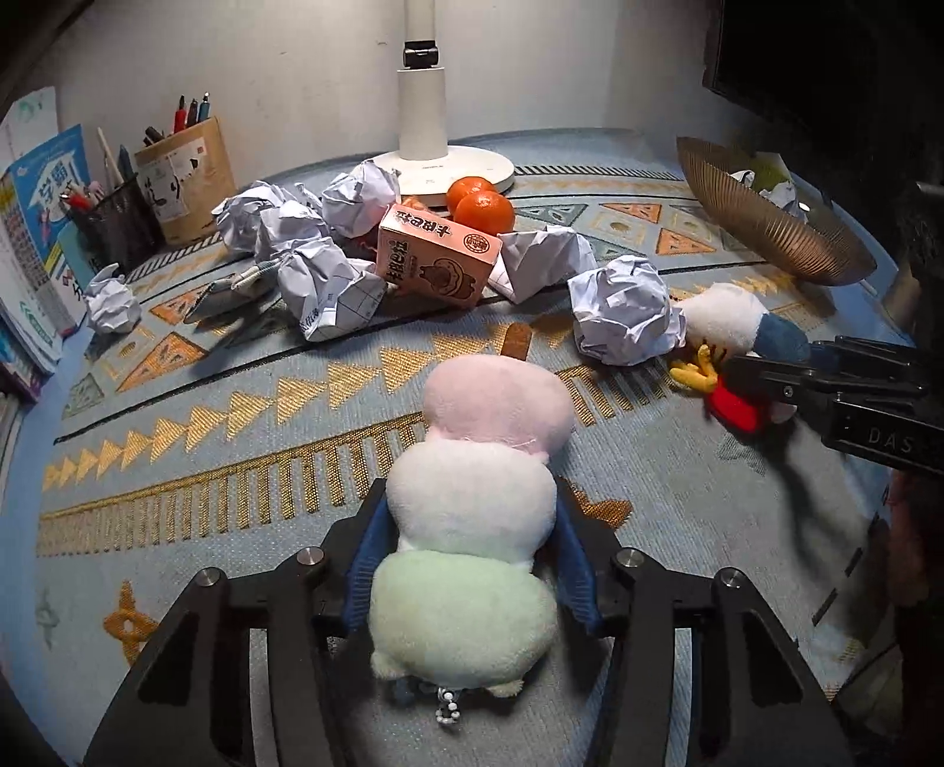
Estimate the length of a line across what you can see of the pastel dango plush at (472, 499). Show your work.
True size ≈ 5.0 cm
Opposite edges: (386, 486), (554, 512)
Size in pixels = √((554 − 386)² + (512 − 486)²) = 170 px
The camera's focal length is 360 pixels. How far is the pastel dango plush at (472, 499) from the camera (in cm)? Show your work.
Depth = focal length × true size ÷ size in pixels = 360 × 5.0 ÷ 170 = 10.6 cm
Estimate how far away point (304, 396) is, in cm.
15.4
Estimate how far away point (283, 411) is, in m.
0.150
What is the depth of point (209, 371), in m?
0.164
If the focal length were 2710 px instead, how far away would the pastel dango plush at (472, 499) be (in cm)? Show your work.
Depth = focal length × true size ÷ size in pixels = 2710 × 5.0 ÷ 170 = 79.7 cm
